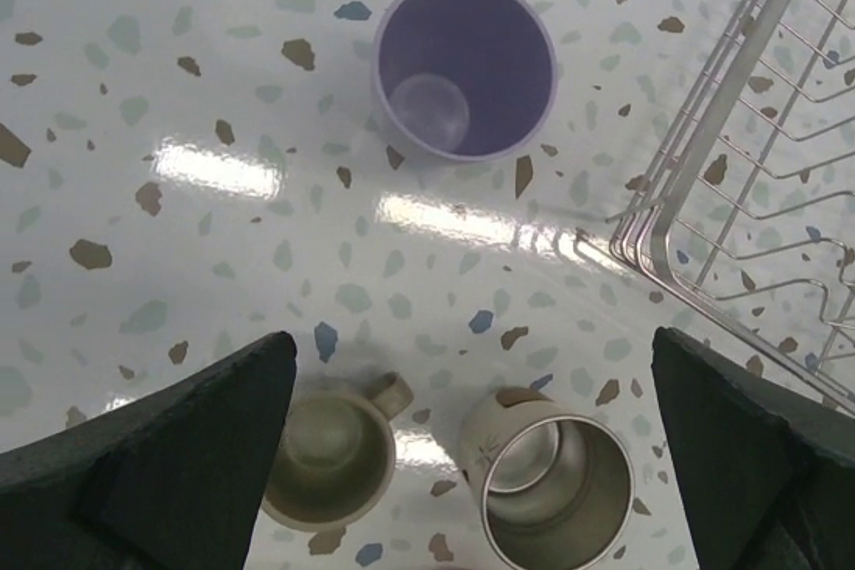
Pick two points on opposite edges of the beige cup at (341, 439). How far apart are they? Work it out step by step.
Real span ≈ 6.8 cm
Edges: (316, 530), (355, 389)
Apparent span = √((355 - 316)² + (530 - 389)²) = 146 px
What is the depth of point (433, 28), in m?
0.290
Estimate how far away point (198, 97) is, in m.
0.316
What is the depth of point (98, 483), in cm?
7.5
